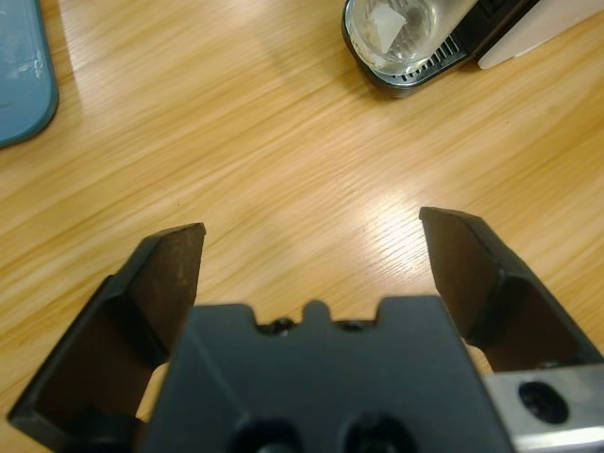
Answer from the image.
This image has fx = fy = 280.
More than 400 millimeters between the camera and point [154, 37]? no
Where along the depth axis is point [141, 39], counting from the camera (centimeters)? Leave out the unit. 21.1
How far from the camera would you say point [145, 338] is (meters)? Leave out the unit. 0.083
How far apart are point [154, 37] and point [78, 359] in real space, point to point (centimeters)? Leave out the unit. 24.7
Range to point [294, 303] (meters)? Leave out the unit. 0.219
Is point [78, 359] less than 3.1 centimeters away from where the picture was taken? no
